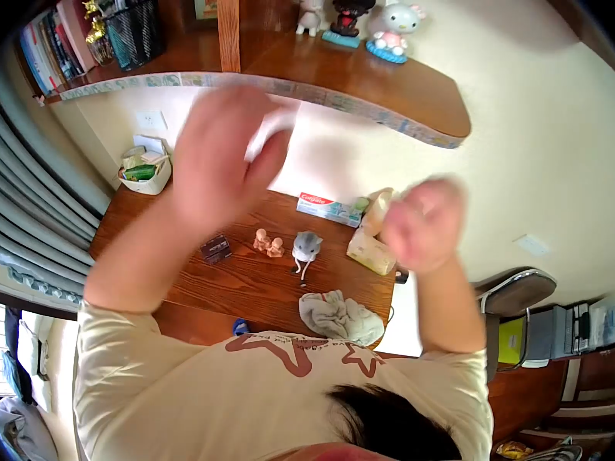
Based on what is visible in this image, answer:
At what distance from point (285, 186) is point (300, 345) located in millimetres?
551

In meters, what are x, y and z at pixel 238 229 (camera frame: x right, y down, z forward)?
(-0.215, -0.006, 0.714)

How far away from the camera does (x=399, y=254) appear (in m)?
0.220

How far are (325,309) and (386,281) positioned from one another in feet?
0.735

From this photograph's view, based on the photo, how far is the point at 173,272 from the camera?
8.55 inches

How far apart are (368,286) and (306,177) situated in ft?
1.262

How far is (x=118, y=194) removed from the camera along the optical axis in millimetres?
692

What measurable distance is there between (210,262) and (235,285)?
101mm

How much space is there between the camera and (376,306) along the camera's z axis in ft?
2.214

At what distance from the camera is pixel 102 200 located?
677mm

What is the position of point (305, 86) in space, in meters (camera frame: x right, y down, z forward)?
(-0.002, -0.142, 0.200)

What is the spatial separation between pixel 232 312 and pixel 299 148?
489 millimetres

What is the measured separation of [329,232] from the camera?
0.747 m

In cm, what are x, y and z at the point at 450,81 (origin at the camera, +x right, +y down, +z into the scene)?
(22.4, -24.2, 26.5)

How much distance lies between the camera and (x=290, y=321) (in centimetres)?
63.2

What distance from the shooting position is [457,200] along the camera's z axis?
0.175 metres

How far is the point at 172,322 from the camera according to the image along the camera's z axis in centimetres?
121.4
